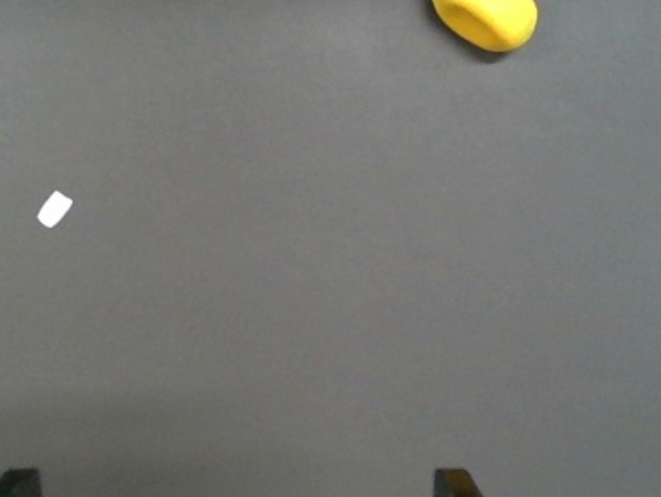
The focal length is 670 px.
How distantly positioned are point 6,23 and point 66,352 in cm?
27.6

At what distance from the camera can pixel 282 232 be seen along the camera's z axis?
1.811 feet

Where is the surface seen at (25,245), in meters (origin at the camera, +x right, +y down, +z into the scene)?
(-0.255, -0.002, 0.533)

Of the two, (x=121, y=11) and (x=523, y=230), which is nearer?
(x=121, y=11)

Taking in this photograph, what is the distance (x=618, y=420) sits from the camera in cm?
59.2

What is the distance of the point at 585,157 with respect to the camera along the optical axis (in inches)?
22.45

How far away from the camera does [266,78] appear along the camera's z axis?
0.541 metres

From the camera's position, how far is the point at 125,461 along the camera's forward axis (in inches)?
21.85

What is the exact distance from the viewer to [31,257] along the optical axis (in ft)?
1.754

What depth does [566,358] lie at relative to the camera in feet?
1.913

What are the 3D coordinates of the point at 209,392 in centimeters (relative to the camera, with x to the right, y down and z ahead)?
(-10.3, 12.2, 55.7)

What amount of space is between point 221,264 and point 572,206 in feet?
0.971

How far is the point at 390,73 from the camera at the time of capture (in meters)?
0.550

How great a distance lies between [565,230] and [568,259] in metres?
0.025

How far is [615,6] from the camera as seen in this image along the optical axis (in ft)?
1.844

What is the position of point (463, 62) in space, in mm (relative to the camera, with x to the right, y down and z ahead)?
(107, -151, 554)

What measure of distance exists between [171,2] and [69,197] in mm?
180

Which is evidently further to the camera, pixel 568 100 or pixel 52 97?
pixel 568 100

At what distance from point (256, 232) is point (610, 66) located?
32.1cm

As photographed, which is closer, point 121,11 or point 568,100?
point 121,11

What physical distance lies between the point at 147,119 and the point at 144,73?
3.8cm
